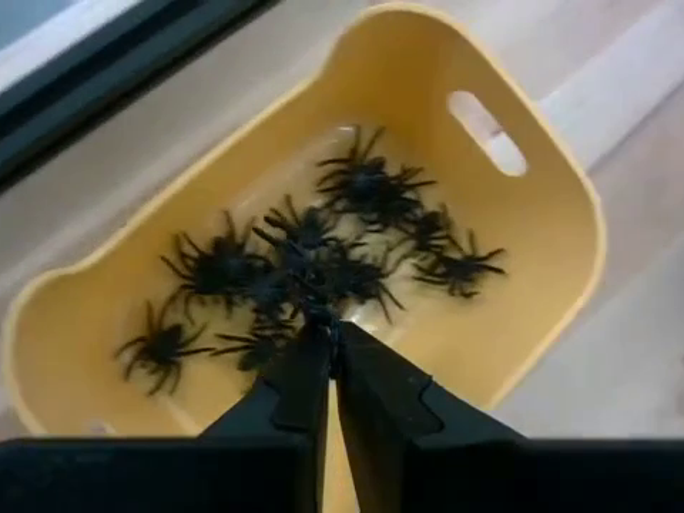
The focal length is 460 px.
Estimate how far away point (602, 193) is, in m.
0.201
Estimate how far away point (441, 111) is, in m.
0.150
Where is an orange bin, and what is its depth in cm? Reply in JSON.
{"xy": [408, 59], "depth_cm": 14.0}
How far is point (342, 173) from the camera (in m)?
0.174
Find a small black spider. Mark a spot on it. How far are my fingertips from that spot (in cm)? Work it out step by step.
Where the fingertips would meet: pixel (333, 341), depth ≈ 11.0 cm
Small black spider: pixel (307, 228), depth ≈ 17.0 cm
Forward = object depth - fingertip depth = 17.0 - 11.0 = 6.0 cm
Right of the fingertips ≈ -0.4 cm
Down from the fingertips ≈ -3.1 cm
Distance = √(forward² + right² + down²) = √(6.0² + (-0.4)² + (-3.1)²) = 6.8 cm
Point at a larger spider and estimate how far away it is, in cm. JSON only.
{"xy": [218, 270], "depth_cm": 16.4}
